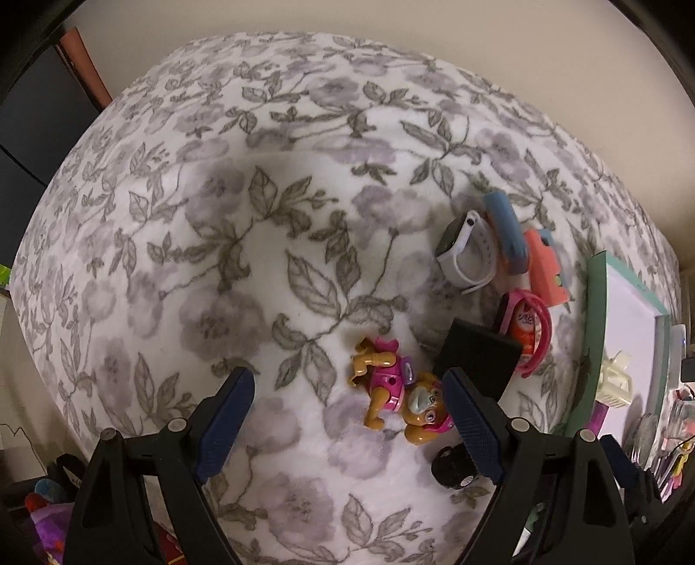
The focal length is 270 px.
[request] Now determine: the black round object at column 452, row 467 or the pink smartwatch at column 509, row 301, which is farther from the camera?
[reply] The pink smartwatch.
